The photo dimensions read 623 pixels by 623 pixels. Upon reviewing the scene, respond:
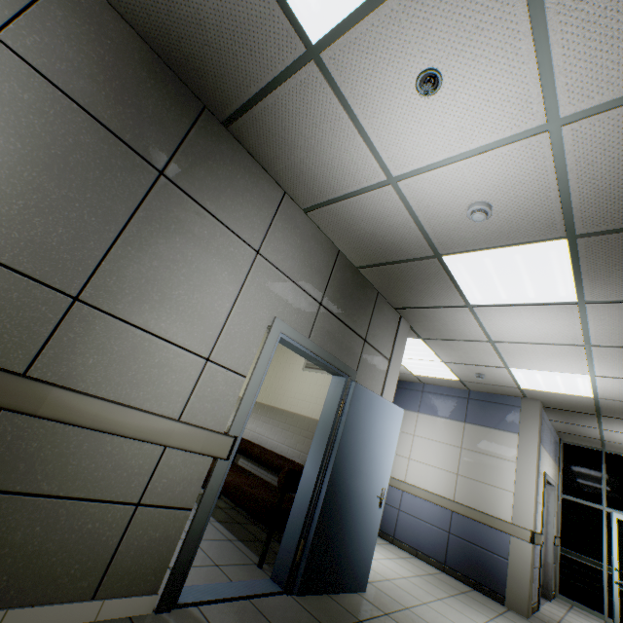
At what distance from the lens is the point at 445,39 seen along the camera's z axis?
1554 mm

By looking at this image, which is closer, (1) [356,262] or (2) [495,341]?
(1) [356,262]

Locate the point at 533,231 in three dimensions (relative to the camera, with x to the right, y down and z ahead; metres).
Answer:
(1.73, -0.62, 2.42)

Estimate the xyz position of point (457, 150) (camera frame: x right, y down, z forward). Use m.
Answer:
(0.95, -1.06, 2.04)

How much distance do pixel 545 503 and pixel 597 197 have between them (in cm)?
758

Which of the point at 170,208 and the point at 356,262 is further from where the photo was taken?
the point at 356,262

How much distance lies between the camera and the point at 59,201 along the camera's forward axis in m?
1.75

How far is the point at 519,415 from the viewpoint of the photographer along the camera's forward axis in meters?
5.87

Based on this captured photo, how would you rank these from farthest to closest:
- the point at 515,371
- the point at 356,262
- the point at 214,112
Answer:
the point at 515,371 > the point at 356,262 > the point at 214,112

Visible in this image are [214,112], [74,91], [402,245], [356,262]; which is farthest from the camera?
[356,262]

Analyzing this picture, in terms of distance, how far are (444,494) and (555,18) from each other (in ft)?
22.5

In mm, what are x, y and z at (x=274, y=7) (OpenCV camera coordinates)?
(-200, -1626, 1665)

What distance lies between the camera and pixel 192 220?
7.54 ft

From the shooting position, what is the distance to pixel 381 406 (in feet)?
12.5

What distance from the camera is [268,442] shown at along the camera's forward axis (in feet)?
16.5

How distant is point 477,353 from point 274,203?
3863 mm

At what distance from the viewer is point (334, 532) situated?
3176 millimetres

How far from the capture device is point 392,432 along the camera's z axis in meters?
3.94

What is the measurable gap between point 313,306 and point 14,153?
2.37 m

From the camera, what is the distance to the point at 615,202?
6.60 ft

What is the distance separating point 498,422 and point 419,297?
3.90 metres

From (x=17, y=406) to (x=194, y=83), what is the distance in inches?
90.5

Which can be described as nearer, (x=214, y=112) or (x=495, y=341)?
(x=214, y=112)
